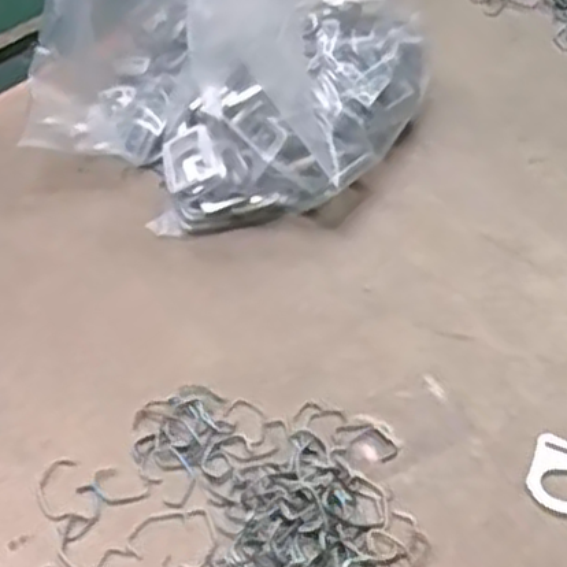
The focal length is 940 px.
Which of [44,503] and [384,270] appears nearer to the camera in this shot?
[44,503]

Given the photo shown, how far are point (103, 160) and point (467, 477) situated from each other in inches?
12.98

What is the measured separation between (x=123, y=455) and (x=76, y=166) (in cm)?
23.5

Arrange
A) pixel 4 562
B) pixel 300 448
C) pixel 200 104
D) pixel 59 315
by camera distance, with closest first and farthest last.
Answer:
pixel 4 562 → pixel 300 448 → pixel 59 315 → pixel 200 104

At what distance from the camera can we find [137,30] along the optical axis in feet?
2.446

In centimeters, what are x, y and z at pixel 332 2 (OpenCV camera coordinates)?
(3.6, -21.1, 69.5)

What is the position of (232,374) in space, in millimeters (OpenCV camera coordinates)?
(-30, 53, 549)

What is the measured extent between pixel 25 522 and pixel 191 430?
9.9cm

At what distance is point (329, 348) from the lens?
22.21 inches

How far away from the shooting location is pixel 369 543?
0.484m

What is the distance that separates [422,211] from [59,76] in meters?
0.268

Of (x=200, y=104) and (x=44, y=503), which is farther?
(x=200, y=104)

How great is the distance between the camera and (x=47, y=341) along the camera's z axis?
0.558 m

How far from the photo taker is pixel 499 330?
58.4 centimetres

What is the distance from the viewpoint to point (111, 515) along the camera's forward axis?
0.491m

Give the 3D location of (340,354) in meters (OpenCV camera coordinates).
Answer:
(0.034, 0.042, 0.563)

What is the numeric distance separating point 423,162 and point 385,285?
0.132 m

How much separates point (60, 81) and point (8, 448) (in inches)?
10.11

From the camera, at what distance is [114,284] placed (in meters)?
0.591

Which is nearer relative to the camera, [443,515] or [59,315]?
[443,515]

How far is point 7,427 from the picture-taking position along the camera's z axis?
518 millimetres

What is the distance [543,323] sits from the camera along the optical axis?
59.0 cm

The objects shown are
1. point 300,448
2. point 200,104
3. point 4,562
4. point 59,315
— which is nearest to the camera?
point 4,562
